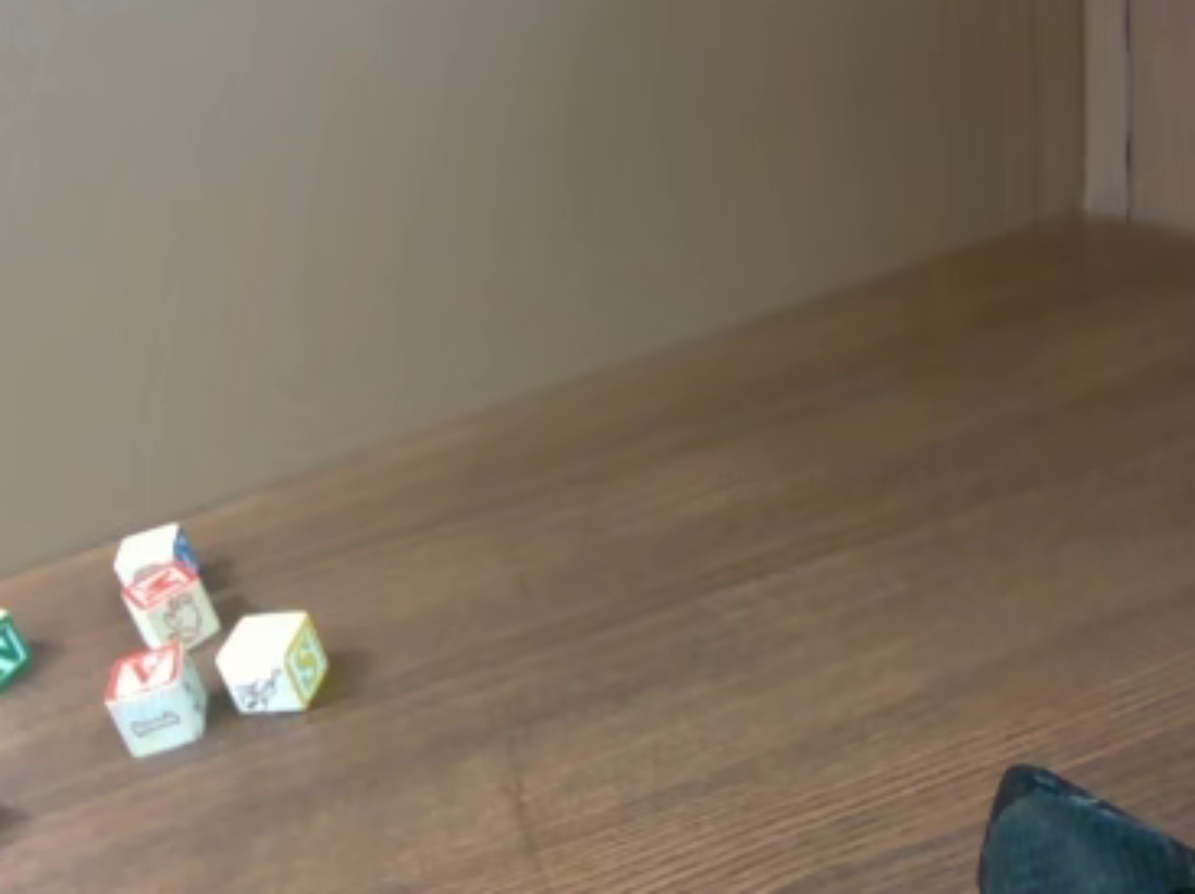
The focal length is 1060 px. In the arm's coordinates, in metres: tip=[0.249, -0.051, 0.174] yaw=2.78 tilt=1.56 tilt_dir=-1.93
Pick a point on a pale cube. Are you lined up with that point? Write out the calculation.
Pale cube: pixel (269, 660)
Spot straight below the gripper: below the picture
Offset right in the picture ≈ -0.128 m
Offset up in the picture ≈ 0.272 m
Picture right, in the arm's axes = (cos(yaw), sin(yaw)) = (cos(2.78), sin(2.78)) = (-0.935, 0.354)
Picture up, in the arm's axes = (-sin(yaw), cos(yaw)) = (-0.354, -0.935)
Move = offset right × picture right + offset up × picture up = -0.128 × (-0.935, 0.354) + 0.272 × (-0.354, -0.935) = (0.023, -0.300) m
Target = tip + move = (0.249, -0.051) + (0.023, -0.300) = (0.272, -0.351) m
Length of the move = √(0.023² + (-0.300)²) = 0.301 m
Lined up (within 0.02 m)? 0.301 ≥ 0.02, so no
